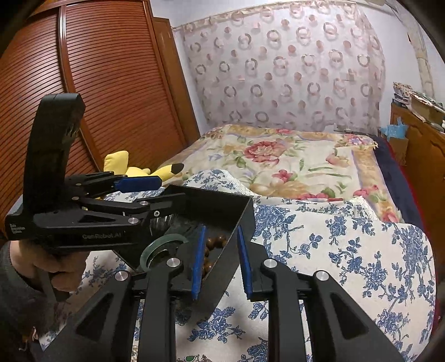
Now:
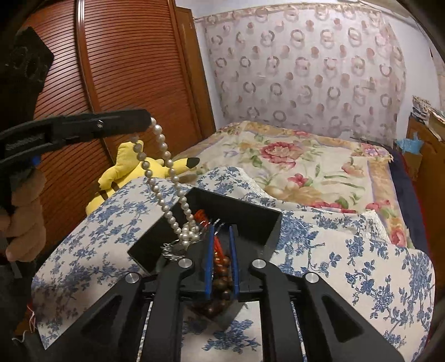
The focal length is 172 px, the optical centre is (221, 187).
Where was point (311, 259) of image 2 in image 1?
[290, 242]
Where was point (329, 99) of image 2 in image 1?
[310, 95]
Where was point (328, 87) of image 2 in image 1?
[308, 83]
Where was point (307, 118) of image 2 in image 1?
[289, 116]
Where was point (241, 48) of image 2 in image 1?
[219, 53]
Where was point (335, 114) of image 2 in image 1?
[317, 109]
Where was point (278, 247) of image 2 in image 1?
[256, 233]
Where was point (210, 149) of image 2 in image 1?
[194, 155]
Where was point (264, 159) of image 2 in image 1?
[247, 159]
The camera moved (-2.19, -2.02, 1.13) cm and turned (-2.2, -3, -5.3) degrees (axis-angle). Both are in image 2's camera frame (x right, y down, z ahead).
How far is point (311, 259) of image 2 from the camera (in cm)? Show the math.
In image 1: (290, 242)
Lens distortion: too large to triangulate
Estimated depth ≈ 17.4 cm
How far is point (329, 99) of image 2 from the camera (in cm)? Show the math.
In image 1: (310, 95)
Lens distortion: too large to triangulate
Estimated depth ≈ 135.1 cm
